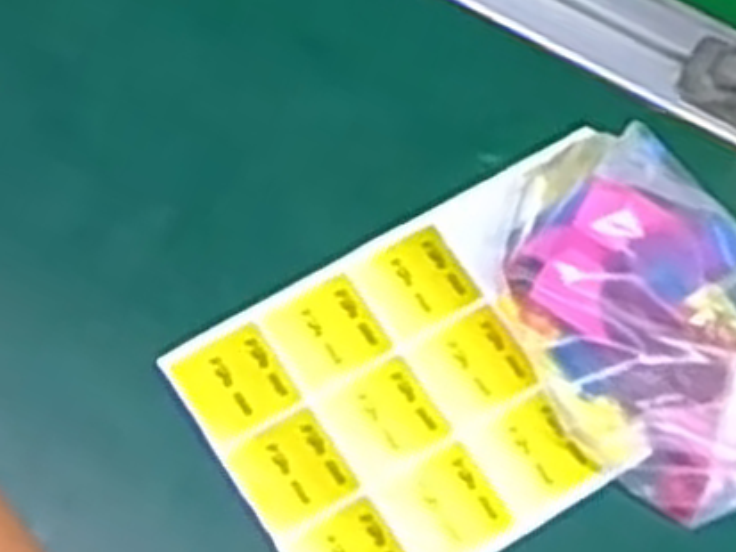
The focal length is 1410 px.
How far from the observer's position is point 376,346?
1.470 ft

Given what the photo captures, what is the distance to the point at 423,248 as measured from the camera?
464 mm

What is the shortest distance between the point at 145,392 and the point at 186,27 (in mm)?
132

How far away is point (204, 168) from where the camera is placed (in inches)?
18.15

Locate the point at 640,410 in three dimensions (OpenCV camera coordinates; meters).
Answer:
(0.084, 0.042, 0.449)

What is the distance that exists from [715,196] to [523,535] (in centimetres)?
13.9

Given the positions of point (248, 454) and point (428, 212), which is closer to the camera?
point (248, 454)

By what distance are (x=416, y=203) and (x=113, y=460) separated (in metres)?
0.133

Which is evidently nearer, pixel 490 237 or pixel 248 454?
pixel 248 454

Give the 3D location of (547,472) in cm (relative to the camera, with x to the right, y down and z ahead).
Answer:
(5.5, 6.1, 44.1)

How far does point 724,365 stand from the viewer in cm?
45.4

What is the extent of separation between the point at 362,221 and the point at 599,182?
78mm

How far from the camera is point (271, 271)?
0.453 m

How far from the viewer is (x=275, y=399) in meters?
0.436

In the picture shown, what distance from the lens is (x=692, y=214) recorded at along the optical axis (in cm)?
47.0

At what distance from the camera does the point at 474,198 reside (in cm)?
47.6

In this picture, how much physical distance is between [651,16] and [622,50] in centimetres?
1.8

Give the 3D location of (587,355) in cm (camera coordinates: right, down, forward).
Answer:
(6.7, 2.5, 45.0)

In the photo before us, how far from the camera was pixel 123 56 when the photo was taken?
469mm

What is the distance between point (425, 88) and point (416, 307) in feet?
0.279
